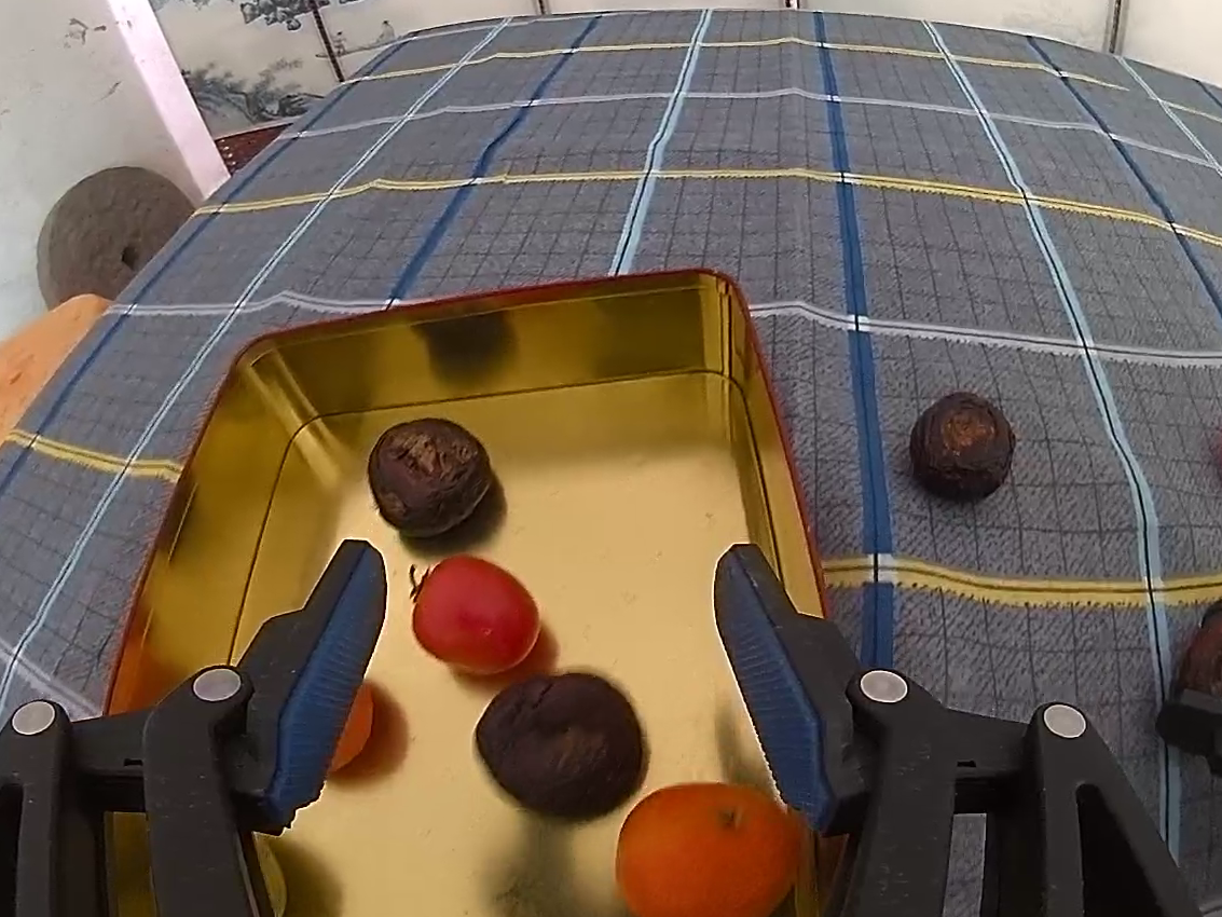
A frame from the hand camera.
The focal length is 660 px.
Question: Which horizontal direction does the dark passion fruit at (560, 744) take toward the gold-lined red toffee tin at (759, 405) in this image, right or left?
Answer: right

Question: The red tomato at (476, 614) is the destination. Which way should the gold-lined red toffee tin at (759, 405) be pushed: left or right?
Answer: left

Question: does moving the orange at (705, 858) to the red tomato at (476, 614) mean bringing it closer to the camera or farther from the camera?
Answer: farther

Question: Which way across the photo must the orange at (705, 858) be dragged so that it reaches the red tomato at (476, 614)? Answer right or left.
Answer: left

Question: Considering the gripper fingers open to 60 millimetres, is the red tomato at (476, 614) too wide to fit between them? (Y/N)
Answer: N.

